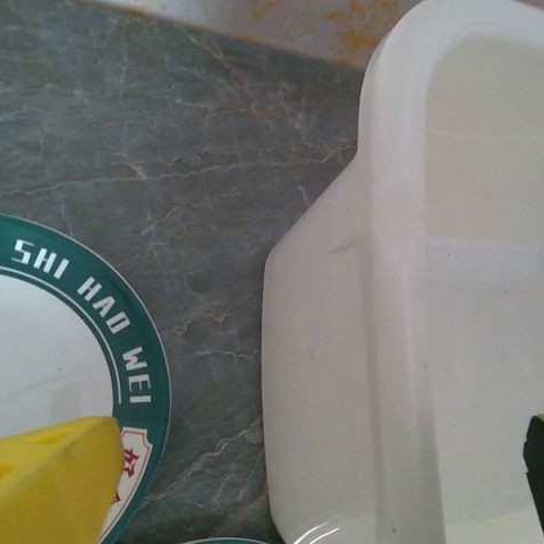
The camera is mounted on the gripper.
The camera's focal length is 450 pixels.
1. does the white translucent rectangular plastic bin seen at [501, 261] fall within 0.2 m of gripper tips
Nope
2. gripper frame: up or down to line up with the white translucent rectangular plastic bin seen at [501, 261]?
Down
